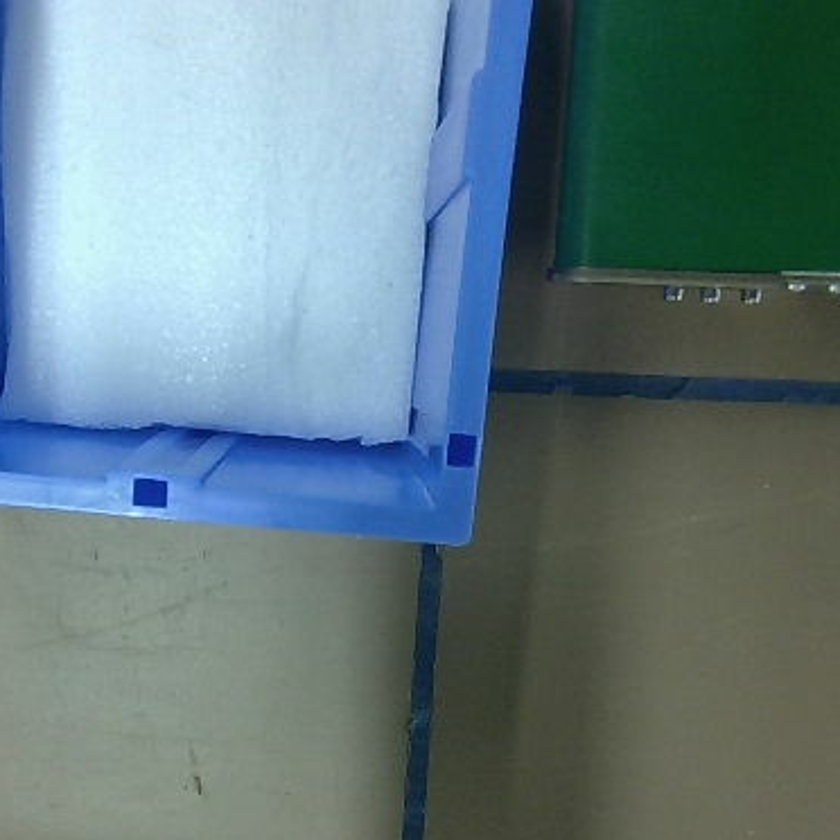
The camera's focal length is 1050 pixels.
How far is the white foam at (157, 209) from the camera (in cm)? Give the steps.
Actual size ~ 16.2 cm
Opposite edges: (5, 202), (422, 222)
Size in pixels = sqrt((422 - 5)**2 + (222 - 202)**2) = 417 px
Distance from the camera = focal length * actual size / size in pixels = 1050 * 16.2 / 417 = 40.8 cm
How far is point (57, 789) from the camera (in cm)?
48.9
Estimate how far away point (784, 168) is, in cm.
36.5
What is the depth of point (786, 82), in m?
0.360
